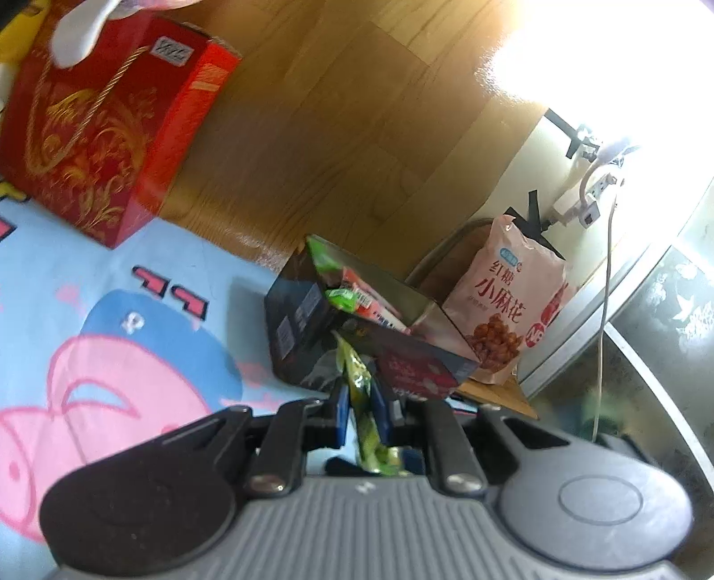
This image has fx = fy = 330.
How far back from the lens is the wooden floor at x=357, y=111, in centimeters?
Its depth is about 31.9 cm.
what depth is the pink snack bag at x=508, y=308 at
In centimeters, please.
It's 45.5 cm away.
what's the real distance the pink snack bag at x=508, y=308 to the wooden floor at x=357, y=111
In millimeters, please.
Close to 336 mm.
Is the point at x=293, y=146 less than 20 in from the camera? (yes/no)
Yes
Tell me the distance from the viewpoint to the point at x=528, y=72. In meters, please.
Estimated at 0.318 m.
